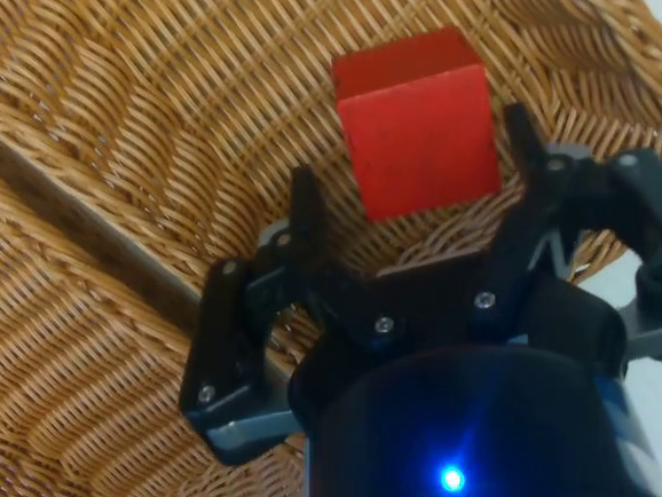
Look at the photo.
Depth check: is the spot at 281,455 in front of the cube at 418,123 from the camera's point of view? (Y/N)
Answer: N
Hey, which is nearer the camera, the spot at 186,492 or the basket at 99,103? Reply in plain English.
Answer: Out of the spot at 186,492 and the basket at 99,103, closest to the camera is the basket at 99,103.
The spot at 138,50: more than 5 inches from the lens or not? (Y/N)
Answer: Y
